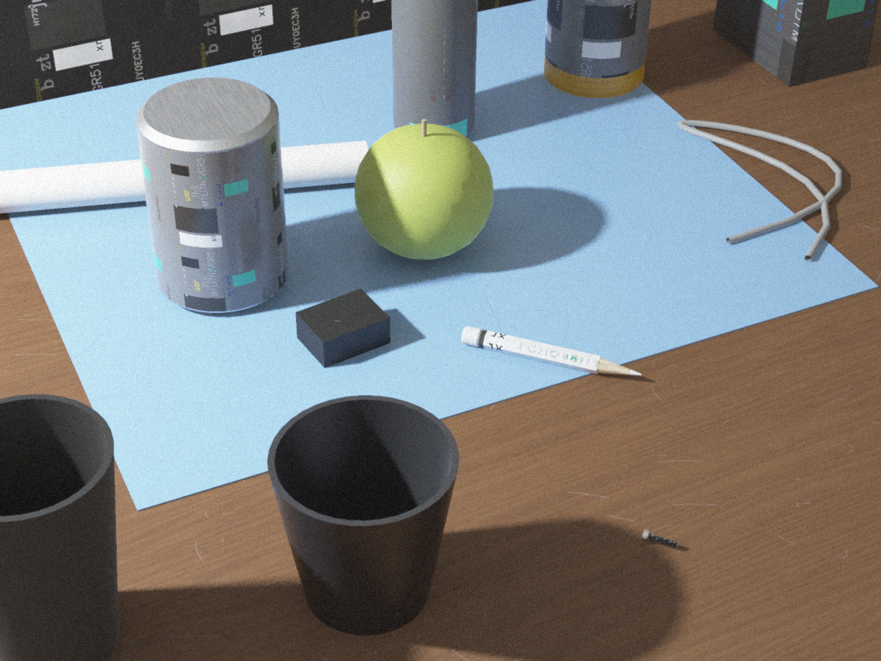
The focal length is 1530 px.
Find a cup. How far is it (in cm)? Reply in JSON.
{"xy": [364, 482], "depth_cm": 68.5}
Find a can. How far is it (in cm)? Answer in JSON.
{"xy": [214, 194], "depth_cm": 78.7}
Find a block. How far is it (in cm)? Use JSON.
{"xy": [343, 327], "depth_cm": 80.2}
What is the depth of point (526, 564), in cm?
69.6
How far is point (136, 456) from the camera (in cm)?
74.8
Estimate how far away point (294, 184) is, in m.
0.929
